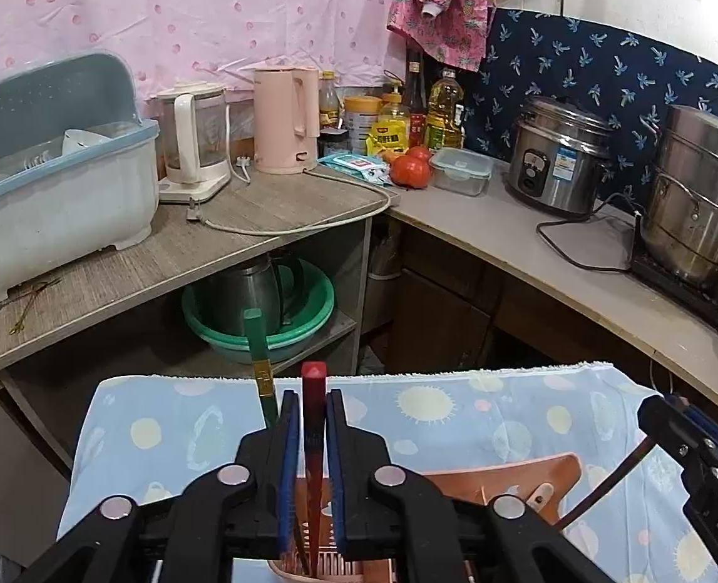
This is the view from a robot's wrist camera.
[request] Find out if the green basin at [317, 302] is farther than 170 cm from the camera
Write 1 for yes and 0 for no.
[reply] 0
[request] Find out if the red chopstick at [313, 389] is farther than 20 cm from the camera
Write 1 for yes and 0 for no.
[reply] 0
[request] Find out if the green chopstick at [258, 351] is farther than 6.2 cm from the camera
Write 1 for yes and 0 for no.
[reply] 1
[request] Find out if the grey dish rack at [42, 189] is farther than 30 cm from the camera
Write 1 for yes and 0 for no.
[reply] 1
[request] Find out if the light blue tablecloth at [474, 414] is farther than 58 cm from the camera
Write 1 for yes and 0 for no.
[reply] 0
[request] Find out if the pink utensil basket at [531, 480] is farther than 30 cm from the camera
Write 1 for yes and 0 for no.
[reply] 0
